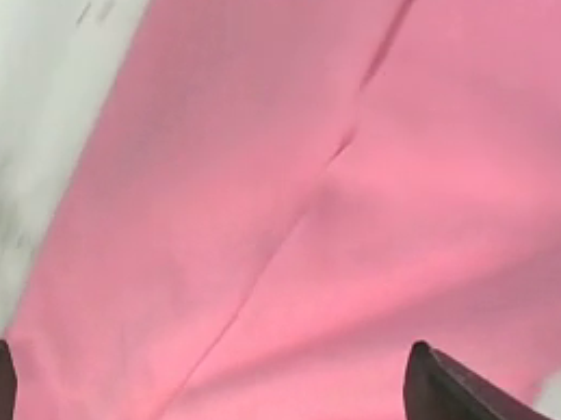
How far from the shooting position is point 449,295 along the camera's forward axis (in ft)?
1.010

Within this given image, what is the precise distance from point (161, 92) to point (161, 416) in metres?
0.138

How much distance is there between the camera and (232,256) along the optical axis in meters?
0.341

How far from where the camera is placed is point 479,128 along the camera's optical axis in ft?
0.991

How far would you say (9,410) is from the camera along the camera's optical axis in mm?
144

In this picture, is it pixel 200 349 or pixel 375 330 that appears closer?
pixel 375 330

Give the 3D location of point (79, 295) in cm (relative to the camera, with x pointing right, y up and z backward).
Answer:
(-9.0, -3.8, -37.2)

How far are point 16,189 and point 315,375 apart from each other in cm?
16.3

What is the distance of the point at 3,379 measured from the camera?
0.138m

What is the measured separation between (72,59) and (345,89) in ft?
0.414

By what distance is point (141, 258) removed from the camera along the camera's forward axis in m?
0.358

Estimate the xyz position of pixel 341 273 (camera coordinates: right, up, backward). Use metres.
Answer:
(0.022, -0.025, -0.323)

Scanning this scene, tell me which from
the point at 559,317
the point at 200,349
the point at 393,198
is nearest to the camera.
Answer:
the point at 559,317

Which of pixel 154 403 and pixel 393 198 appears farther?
pixel 154 403

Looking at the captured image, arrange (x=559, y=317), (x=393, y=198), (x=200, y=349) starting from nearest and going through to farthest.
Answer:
(x=559, y=317) → (x=393, y=198) → (x=200, y=349)

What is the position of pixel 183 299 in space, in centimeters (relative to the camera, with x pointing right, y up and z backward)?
(-4.1, -3.8, -35.1)

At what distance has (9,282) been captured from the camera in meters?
0.388

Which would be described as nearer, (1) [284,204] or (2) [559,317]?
(2) [559,317]

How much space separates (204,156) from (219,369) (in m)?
0.087

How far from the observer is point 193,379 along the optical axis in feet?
1.151

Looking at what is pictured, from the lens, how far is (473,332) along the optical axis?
30.5 centimetres

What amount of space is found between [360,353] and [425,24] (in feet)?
0.402

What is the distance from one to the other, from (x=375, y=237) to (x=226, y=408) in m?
0.096
